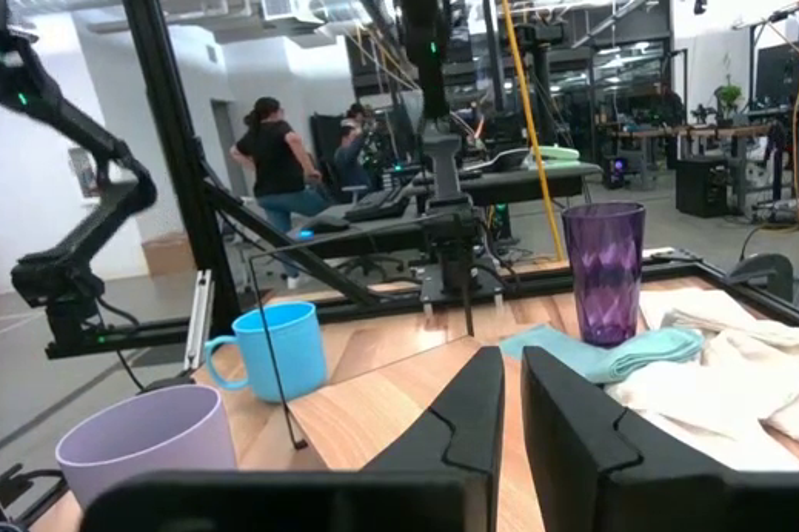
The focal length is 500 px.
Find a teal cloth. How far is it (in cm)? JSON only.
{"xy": [667, 345], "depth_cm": 43.2}
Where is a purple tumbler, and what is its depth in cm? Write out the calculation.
Pixel: (602, 225)
Opposite edges: (573, 275), (639, 275)
Apparent span = 639 - 573 = 66 px
Real span ≈ 7.1 cm
Distance from the camera = focal length * real span / apparent span = 500 * 7.1 / 66 = 53.8 cm
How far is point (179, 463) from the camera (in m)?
0.260
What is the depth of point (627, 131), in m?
5.619
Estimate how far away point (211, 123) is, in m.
5.396
